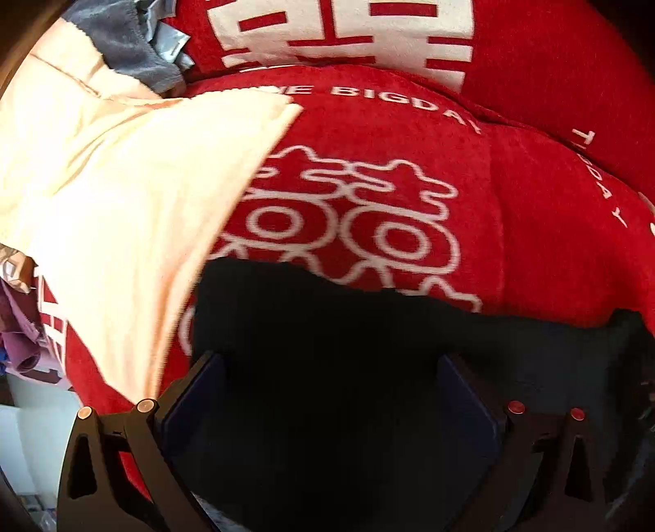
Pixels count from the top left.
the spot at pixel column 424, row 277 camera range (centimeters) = 14.6
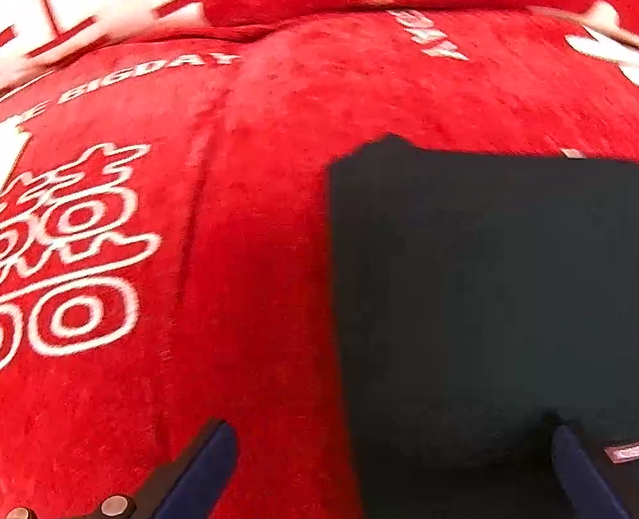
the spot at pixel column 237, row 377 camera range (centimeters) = 18.9
